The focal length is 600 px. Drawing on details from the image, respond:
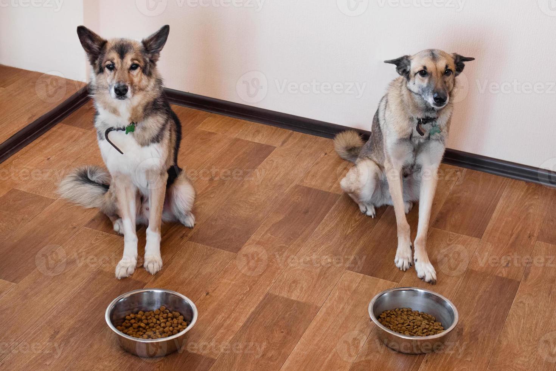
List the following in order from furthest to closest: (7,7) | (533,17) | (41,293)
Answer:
1. (7,7)
2. (533,17)
3. (41,293)

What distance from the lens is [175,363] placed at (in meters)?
2.36

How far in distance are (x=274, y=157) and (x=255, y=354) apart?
161 centimetres

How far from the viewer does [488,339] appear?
2541 millimetres

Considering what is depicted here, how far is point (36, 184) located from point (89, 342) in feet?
4.37

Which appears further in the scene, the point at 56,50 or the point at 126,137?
the point at 56,50

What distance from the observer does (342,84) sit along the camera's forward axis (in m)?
3.87

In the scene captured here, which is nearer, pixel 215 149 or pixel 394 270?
pixel 394 270

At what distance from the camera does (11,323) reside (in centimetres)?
251

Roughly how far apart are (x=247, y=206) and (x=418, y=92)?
1.10 m

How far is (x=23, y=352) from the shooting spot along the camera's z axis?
2379mm

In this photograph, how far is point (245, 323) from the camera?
2.58 m

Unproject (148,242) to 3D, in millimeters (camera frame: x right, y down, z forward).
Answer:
(-618, 273, 2881)

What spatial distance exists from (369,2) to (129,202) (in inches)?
72.6

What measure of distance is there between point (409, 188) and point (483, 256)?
0.53m

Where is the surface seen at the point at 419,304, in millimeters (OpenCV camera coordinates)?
(619, 520, 2637)

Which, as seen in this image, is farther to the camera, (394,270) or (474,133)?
(474,133)

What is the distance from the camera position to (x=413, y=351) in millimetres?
2428

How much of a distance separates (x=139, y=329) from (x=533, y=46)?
8.41 feet

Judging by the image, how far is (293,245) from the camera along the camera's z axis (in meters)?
3.06

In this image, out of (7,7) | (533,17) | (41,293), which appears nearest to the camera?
(41,293)

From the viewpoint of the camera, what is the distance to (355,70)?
12.4ft

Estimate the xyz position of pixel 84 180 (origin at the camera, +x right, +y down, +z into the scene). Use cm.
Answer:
(-102, -3, 319)
